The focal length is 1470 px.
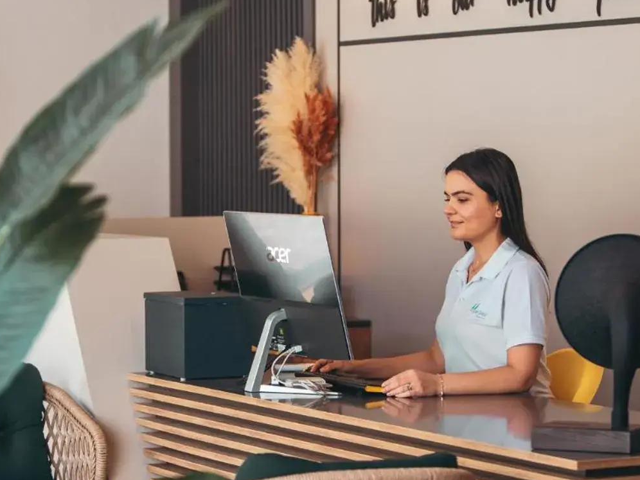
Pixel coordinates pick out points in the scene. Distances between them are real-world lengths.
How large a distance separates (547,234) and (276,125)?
5.21ft

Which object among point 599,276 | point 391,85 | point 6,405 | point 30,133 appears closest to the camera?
point 30,133

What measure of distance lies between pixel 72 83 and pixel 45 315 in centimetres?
17

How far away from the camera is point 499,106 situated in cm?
629

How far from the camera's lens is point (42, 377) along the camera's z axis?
4.95m

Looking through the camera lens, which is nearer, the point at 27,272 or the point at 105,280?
the point at 27,272

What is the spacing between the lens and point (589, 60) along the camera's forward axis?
19.4ft

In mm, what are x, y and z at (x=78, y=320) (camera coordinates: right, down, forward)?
(-782, 260, 4726)

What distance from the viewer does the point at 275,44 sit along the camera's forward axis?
7.42 meters

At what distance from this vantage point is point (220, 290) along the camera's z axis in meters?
6.55

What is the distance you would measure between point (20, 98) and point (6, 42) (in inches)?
12.1

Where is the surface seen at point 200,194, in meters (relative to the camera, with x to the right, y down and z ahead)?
(-0.65, -0.25, 7.95)

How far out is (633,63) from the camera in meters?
5.73

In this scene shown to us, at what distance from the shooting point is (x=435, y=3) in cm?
657

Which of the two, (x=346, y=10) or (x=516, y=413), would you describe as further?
(x=346, y=10)

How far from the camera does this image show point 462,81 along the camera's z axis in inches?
254

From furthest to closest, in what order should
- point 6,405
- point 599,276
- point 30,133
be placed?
point 6,405
point 599,276
point 30,133

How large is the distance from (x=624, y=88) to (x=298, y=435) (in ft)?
7.92

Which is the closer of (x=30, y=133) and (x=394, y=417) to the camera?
(x=30, y=133)

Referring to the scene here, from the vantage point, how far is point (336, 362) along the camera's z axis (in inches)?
170

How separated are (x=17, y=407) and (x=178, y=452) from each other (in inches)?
20.4

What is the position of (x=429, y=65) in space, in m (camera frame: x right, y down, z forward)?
(0.49, -0.79, 6.60)

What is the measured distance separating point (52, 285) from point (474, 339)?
3.35 m
